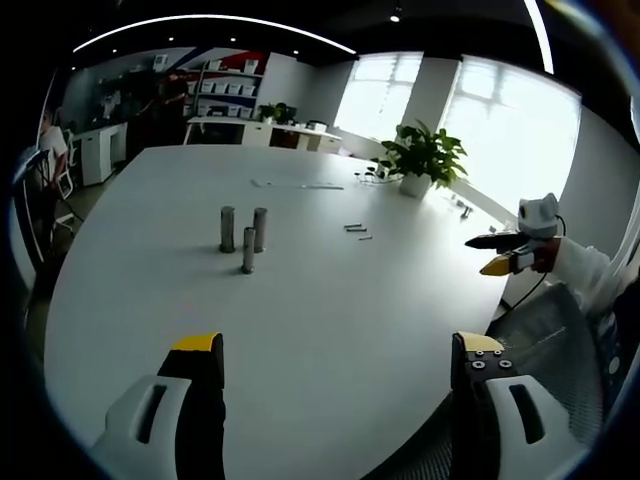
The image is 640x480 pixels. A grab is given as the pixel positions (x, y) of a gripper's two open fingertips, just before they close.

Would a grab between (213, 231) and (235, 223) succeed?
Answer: Yes

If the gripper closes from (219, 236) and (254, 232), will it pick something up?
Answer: No

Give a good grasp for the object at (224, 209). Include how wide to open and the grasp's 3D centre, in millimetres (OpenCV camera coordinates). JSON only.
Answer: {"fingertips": [[213, 229], [241, 229]], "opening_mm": 40, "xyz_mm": [-147, -21, 268]}

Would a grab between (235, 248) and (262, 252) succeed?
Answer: Yes

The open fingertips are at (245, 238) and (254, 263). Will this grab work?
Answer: Yes

